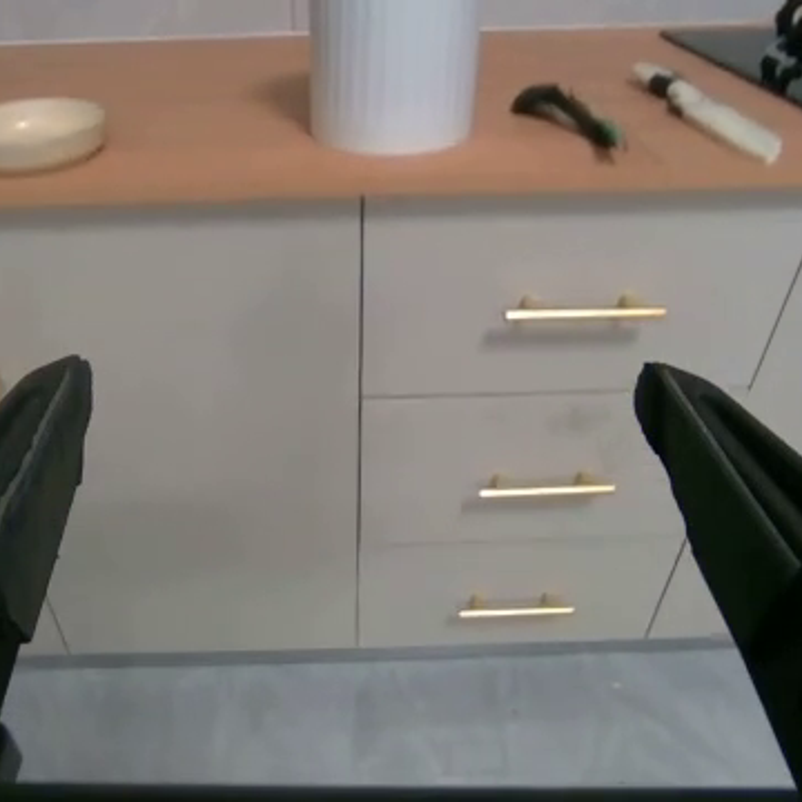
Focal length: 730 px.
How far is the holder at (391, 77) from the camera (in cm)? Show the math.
Real size ≈ 12.9 cm
Opposite edges: (310, 77), (475, 77)
Apparent size = 475 - 310 = 165 px
Depth = focal length · real size / apparent size = 730 · 12.9 / 165 = 57.1 cm
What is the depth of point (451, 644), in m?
0.94
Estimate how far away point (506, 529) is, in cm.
80.2
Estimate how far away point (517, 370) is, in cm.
67.3
